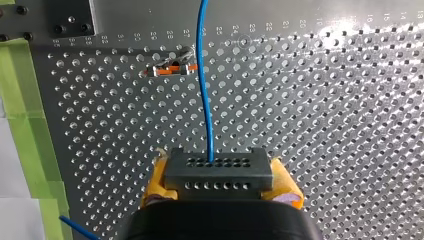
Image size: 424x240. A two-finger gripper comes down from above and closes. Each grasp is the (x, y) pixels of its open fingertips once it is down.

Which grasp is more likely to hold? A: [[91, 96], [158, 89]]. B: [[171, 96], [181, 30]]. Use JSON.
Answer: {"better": "B", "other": "slips"}

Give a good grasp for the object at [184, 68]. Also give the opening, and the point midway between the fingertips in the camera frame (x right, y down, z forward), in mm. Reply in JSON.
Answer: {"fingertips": [[170, 46], [177, 86]], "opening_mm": 32, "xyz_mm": [-32, -51, 247]}

